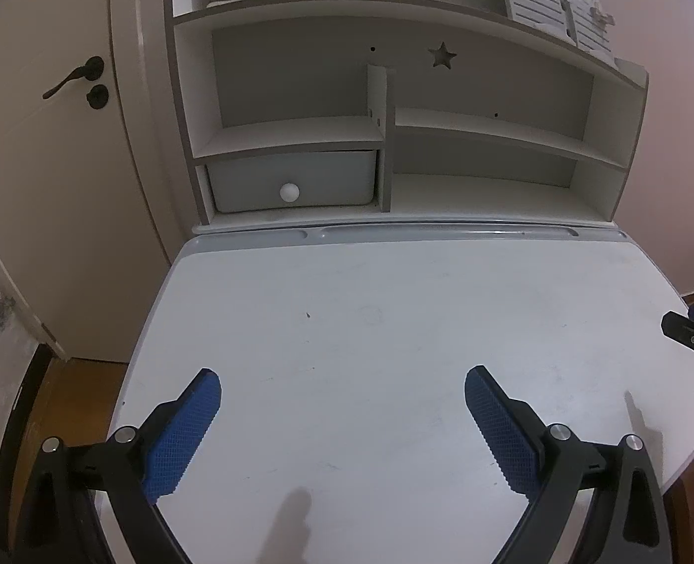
Operator: Estimate depth: point x=483, y=295.
Robot: 11.2 inches
Operator: From this vantage point, how far off is point x=114, y=323?
Robot: 30.0 inches
Operator: 7 inches: is point x=468, y=226 farther than that from the camera?
Robot: yes
Operator: Quick one: depth of point x=153, y=172?
Robot: 19.4 inches
